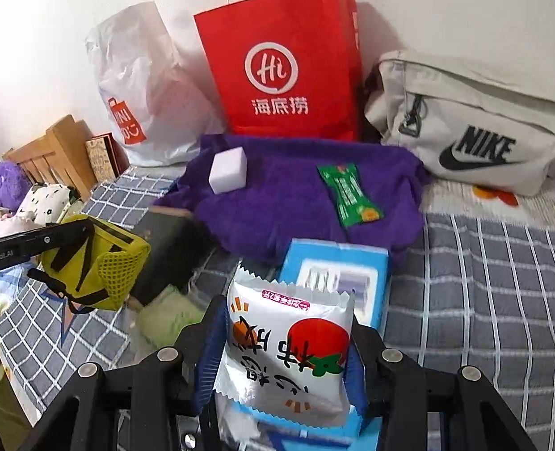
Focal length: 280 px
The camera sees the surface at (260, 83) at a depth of 38.8 centimetres.
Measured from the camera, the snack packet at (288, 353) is 9.0 centimetres away.
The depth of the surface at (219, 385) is 10.5 centimetres.
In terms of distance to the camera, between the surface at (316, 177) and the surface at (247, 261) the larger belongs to the surface at (316, 177).
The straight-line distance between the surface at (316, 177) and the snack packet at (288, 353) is 32.9 centimetres.
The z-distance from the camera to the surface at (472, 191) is 33.3 centimetres.
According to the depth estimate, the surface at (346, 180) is 37.8 centimetres from the camera.
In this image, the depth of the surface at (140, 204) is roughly 44.9 centimetres.
